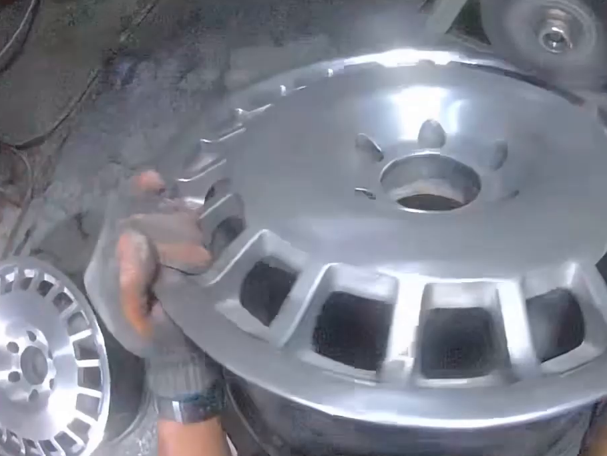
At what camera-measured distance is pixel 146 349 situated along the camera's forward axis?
8.94 inches

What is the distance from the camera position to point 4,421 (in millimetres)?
684

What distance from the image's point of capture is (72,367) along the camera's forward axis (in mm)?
714

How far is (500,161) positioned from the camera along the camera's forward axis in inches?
13.88

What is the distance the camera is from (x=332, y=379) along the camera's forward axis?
0.602 ft

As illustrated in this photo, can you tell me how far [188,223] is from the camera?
0.278 m

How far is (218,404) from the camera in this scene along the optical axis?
0.308 m

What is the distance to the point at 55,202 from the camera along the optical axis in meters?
1.088

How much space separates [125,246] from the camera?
21.6cm
